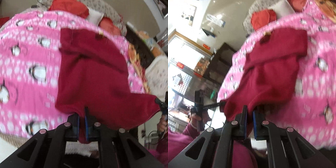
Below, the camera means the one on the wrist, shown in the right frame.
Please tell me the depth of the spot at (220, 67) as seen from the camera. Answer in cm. 252.9 cm.
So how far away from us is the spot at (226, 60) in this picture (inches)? 99.1 in.
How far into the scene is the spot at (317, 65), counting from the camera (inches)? 6.7 in.
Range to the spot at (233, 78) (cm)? 57.2 cm.
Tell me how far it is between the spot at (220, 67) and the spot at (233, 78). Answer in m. 2.230 m.
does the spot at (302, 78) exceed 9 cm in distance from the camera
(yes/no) Yes.
